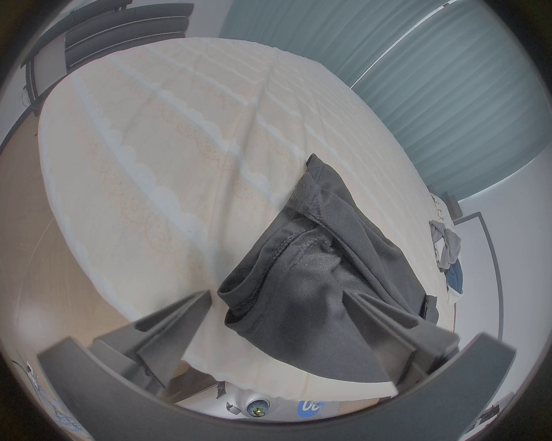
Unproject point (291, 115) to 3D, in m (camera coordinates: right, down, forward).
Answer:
(0.026, -0.163, 0.201)

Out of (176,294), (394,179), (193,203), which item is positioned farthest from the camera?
(394,179)

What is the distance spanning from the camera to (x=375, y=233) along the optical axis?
18.6cm

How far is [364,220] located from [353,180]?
7.2cm

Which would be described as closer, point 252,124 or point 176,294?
point 176,294

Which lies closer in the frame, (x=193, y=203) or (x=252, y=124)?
(x=193, y=203)

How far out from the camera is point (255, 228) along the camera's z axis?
0.115 meters

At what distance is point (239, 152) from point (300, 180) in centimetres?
6.7

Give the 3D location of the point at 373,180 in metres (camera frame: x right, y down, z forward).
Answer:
(0.201, -0.081, 0.264)

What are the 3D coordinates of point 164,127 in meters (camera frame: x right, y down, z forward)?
(-0.100, -0.085, 0.102)

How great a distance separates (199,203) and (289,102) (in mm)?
241

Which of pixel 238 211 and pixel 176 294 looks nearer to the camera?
pixel 176 294

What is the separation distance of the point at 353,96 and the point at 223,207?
1.022 meters

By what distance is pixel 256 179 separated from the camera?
0.132 metres

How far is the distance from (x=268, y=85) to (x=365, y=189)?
0.837 ft

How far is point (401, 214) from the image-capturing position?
293 mm

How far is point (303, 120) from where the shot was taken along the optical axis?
21.4 centimetres

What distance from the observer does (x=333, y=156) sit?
0.213 m

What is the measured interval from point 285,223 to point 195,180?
0.080 meters

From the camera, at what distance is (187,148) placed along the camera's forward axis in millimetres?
108

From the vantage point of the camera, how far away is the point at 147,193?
8.3 centimetres

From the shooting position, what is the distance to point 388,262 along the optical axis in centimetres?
17.8

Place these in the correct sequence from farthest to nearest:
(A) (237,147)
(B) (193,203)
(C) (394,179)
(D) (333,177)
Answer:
(C) (394,179)
(D) (333,177)
(A) (237,147)
(B) (193,203)
